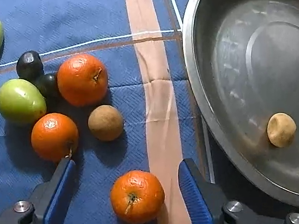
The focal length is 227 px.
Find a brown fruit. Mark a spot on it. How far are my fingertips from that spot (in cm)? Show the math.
Where the fingertips would meet: pixel (126, 168), depth ≈ 12.9 cm
Brown fruit: pixel (106, 122), depth ≈ 15.8 cm
Ahead = object depth − fingertip depth = 15.8 − 12.9 = 2.9 cm
Right of the fingertips ≈ -1.4 cm
Down from the fingertips ≈ -2.5 cm
Total distance = √(ahead² + right² + down²) = √(2.9² + (-1.4)² + (-2.5)²) = 4.1 cm
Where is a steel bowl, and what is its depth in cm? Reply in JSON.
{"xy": [199, 29], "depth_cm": 16.4}
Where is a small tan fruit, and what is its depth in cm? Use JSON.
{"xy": [281, 128], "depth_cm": 13.7}
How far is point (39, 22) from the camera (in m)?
0.215
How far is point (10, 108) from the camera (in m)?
0.158
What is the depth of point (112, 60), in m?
0.190
